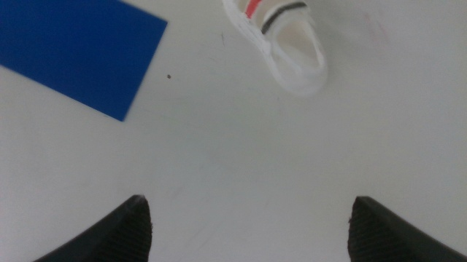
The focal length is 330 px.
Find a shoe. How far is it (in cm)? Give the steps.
Position in the image: (281, 36)
Edges: (260, 52), (309, 14)
Size in the image = √((309 - 260)² + (52 - 14)²) = 62 px
Actual size ≈ 5.4 cm
Depth = focal length × actual size / size in the image = 330 × 5.4 / 62 = 28.7 cm
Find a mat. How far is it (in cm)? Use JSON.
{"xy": [73, 50], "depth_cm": 31.2}
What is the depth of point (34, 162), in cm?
32.2
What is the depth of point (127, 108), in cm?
31.5
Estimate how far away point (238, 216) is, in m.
0.32
